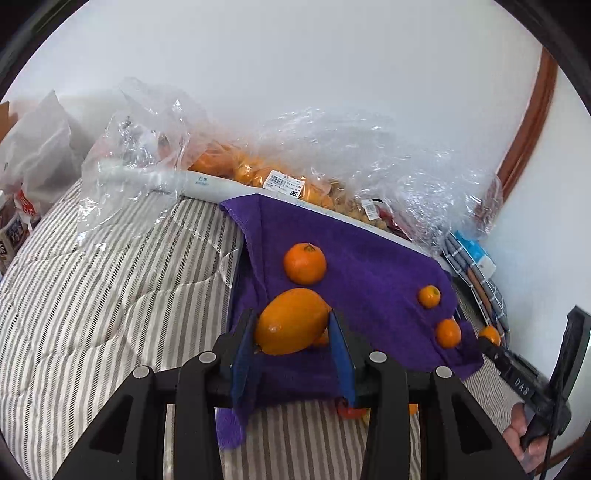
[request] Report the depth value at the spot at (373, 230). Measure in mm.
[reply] 320 mm
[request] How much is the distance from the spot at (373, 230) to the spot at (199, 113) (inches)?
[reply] 12.0 in
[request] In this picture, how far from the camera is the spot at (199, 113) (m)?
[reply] 0.253 m
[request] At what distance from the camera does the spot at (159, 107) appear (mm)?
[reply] 156 mm
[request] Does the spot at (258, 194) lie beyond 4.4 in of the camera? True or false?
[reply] true
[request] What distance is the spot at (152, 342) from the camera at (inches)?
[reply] 5.4 in
